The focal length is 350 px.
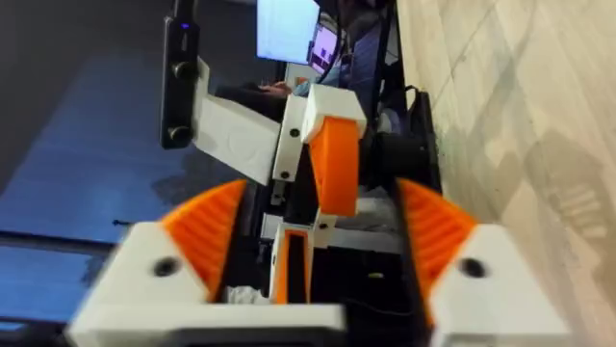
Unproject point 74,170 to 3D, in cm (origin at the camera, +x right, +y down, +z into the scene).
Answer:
(-146.6, 1.0, 216.8)

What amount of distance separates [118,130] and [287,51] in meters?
1.169

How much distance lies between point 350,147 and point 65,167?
2489 millimetres

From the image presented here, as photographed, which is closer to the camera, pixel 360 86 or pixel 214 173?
pixel 360 86

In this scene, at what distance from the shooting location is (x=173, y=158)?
2.283m

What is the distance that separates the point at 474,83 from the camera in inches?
14.61

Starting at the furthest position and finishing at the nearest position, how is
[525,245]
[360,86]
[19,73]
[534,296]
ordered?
[19,73] > [360,86] > [525,245] > [534,296]

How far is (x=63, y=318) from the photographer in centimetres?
203.3

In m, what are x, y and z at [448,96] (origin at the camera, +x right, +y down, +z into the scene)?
(0.167, -0.088, 0.432)

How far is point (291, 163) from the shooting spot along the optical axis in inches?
11.41

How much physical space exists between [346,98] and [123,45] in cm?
244.1

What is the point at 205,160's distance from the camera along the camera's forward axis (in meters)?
2.325

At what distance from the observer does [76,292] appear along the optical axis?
2.092 meters

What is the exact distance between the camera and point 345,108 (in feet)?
0.740

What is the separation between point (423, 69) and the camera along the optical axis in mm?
524

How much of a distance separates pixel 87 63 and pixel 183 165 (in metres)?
0.853

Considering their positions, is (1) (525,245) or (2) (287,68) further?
(2) (287,68)

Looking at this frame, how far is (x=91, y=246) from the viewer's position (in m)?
2.180

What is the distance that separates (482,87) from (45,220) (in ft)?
8.422

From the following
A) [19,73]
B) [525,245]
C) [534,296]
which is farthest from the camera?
[19,73]

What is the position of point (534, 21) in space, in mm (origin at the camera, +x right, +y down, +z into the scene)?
(184, -122, 291)

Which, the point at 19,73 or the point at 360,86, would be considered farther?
the point at 19,73

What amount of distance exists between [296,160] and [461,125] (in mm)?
206
